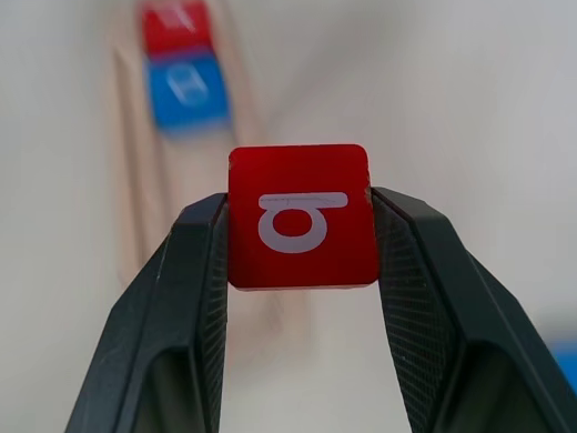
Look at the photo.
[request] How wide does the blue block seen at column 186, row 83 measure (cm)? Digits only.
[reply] 3.5
